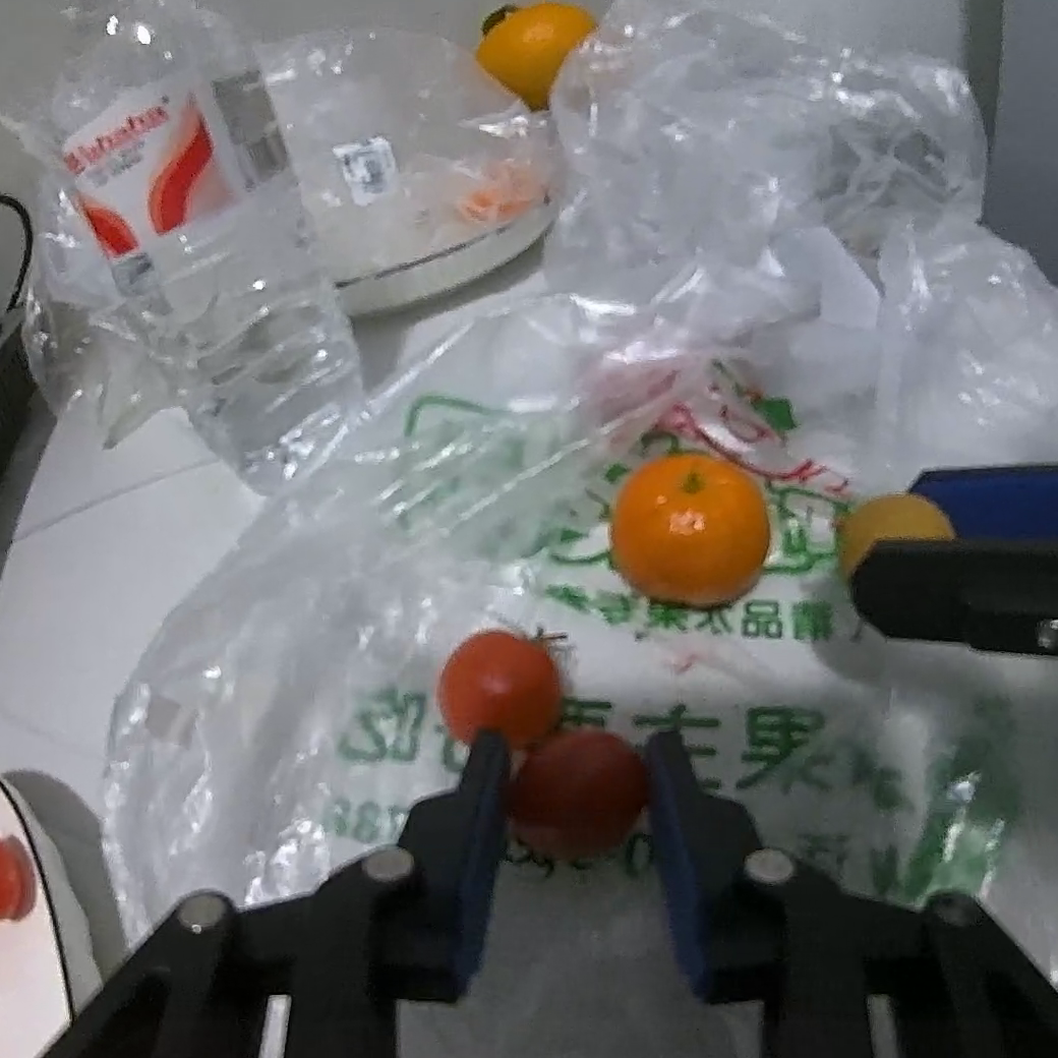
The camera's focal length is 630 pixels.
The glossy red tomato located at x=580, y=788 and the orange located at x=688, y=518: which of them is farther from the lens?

orange

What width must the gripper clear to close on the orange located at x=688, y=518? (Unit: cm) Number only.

3.9

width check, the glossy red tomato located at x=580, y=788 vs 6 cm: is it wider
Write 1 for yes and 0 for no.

0

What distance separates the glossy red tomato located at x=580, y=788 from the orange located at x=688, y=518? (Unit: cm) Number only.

6.7

